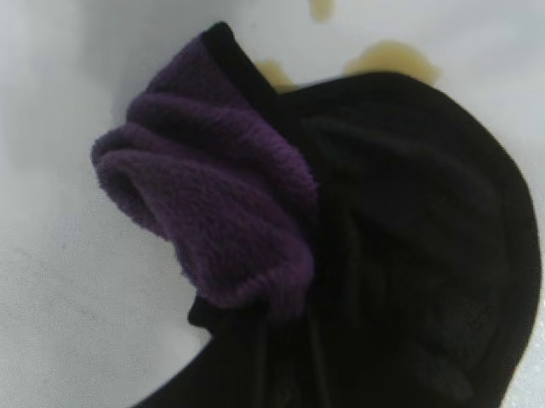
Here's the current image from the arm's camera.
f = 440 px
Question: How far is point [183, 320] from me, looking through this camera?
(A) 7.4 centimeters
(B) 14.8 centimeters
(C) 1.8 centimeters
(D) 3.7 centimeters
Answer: B

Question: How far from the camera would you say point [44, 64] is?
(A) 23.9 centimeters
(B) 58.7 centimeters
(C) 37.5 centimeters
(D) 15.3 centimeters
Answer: D

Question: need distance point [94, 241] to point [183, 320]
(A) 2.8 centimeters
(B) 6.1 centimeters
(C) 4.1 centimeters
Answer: C

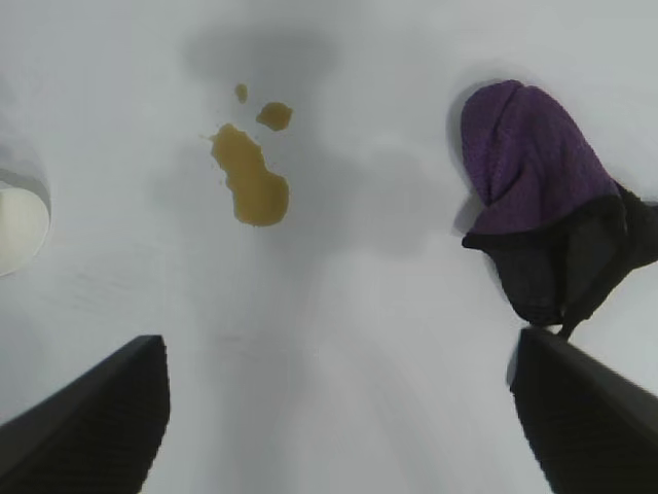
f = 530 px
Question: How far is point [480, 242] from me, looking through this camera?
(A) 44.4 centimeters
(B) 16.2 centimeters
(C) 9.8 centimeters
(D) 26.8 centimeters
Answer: D

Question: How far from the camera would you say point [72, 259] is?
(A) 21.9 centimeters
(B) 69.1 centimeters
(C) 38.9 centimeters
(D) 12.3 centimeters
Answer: C

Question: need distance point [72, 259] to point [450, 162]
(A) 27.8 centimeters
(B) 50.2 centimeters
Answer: A

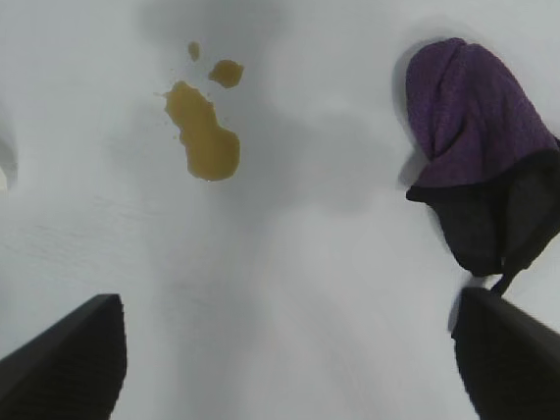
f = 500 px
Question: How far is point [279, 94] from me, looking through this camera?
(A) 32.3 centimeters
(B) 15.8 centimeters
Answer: A

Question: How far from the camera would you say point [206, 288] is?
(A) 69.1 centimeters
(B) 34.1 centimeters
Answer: B

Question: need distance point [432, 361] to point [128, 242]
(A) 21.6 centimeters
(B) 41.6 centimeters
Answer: A

